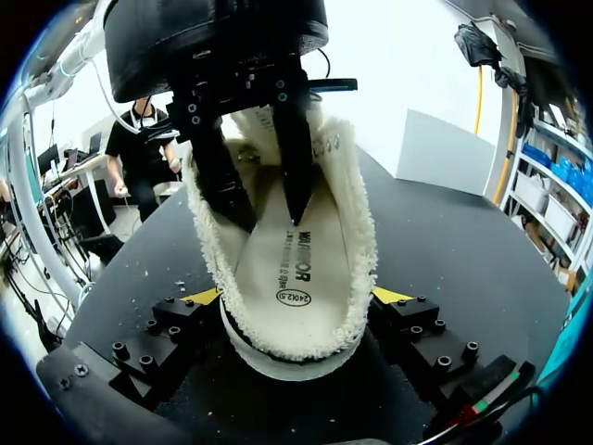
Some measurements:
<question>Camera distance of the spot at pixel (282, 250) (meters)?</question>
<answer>About 0.125 meters</answer>
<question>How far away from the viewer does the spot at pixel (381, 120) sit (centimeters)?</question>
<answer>About 39.7 centimeters</answer>
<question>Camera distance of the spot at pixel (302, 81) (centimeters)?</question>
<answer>About 8.9 centimeters</answer>
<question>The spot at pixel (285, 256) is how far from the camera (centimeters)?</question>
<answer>About 12.1 centimeters</answer>
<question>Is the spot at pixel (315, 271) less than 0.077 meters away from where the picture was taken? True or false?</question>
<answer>False</answer>
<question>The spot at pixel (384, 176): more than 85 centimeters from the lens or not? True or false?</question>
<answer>False</answer>
